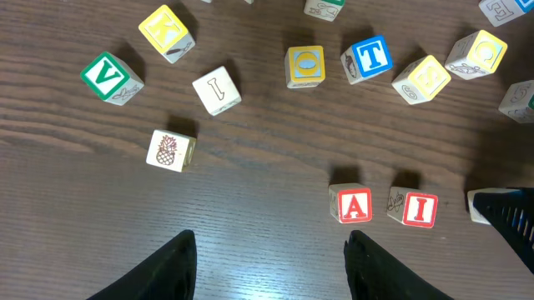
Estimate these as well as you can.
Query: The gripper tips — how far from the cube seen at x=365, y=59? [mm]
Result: 195 mm
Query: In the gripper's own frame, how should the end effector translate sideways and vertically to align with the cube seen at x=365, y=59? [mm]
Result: right by 83 mm and up by 40 mm
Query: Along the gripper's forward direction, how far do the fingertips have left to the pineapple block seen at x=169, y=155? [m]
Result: 0.129 m
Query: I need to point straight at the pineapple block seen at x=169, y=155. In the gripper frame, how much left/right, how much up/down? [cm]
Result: left by 8.2 cm and down by 3.1 cm
